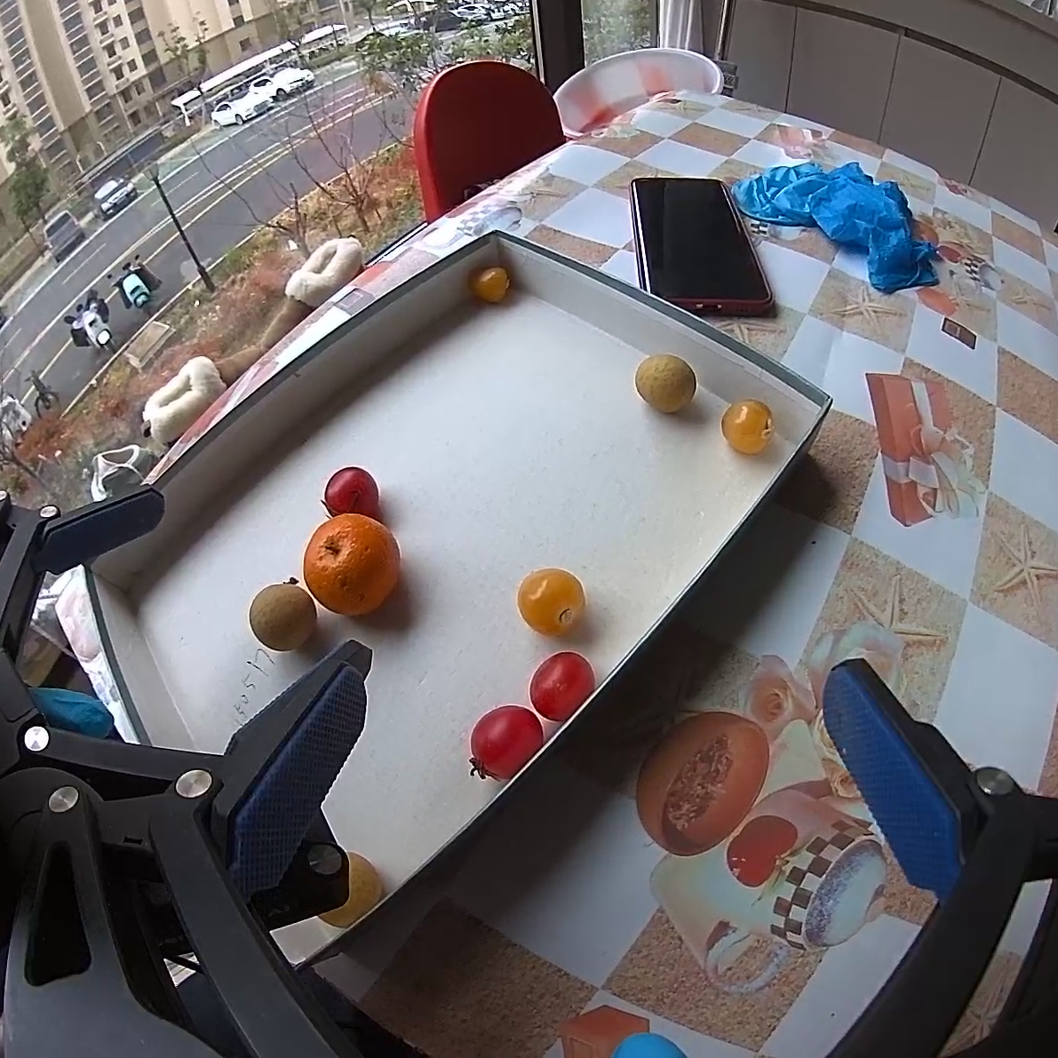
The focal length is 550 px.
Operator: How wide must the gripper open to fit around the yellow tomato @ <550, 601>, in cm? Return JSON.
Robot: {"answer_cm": 2.4}
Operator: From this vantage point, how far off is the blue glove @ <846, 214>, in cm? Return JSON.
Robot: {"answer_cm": 30.6}
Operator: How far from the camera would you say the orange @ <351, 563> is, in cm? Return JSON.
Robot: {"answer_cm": 17.5}
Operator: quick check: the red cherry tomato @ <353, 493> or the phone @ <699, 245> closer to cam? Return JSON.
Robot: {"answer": "red cherry tomato"}
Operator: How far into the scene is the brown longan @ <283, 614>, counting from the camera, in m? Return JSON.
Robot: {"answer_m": 0.173}
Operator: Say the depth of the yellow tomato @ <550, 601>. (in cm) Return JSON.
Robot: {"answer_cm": 17.9}
